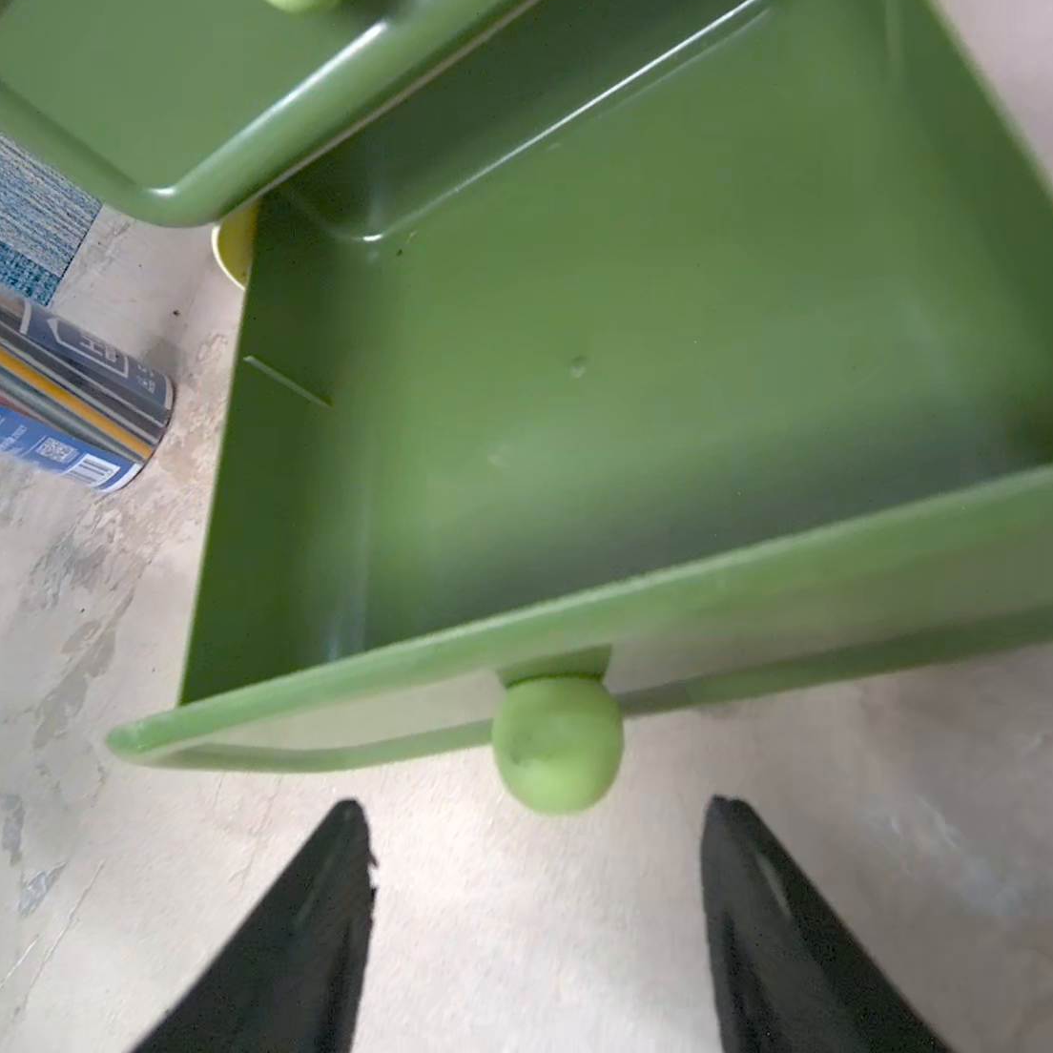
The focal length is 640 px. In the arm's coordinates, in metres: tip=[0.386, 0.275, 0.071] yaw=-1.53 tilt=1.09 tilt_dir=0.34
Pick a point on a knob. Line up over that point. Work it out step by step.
Knob: at (555, 746)
Where the gripper would land: (675, 859)
Offset right in the picture ≈ -0.003 m
Offset up in the picture ≈ 0.014 m
Picture right, in the arm's axes = (cos(yaw), sin(yaw)) = (cos(-1.53), sin(-1.53)) = (0.041, -0.999)
Picture up, in the arm's axes = (-sin(yaw), cos(yaw)) = (0.999, 0.041)
Move = offset right · picture right + offset up · picture up = -0.003 · (0.041, -0.999) + 0.014 · (0.999, 0.041) = (0.014, 0.004) m
Target = tip + move = (0.386, 0.275) + (0.014, 0.004) = (0.400, 0.279) m
Distance to move = √(0.014² + 0.004²) = 0.015 m
Lined up to begin with (within 0.02 m)? 0.015 < 0.02, so yes
